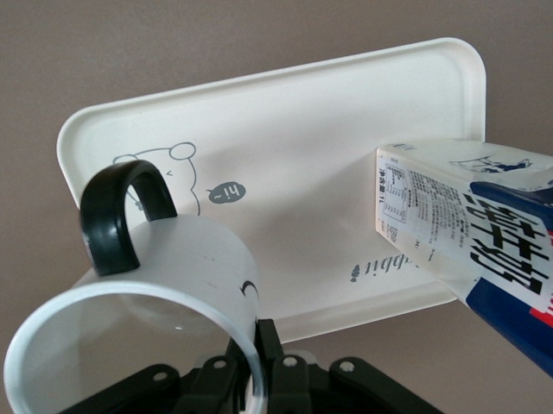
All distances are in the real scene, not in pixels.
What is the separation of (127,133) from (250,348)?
18.1cm

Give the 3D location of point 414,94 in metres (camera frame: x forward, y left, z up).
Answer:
(0.251, -0.102, 0.088)

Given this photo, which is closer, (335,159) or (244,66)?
(244,66)

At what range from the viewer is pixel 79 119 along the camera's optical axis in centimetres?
22.4

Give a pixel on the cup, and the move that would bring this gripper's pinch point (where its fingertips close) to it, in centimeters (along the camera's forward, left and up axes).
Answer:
(163, 292), offset (-5.3, 2.8, 3.5)

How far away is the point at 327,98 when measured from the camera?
0.244 metres

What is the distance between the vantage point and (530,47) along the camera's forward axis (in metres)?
0.252

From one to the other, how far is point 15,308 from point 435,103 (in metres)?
0.369

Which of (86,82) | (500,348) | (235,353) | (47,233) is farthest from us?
(500,348)

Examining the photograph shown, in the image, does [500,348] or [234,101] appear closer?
[234,101]

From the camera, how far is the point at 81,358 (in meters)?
0.150

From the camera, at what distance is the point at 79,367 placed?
0.148 m

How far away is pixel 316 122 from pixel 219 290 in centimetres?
16.4

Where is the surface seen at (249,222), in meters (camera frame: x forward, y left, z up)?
(0.267, 0.024, -0.009)

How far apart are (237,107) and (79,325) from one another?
16.5cm

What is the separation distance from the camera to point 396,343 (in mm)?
326

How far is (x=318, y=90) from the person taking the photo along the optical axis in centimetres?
24.2

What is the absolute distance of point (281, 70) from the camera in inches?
9.15
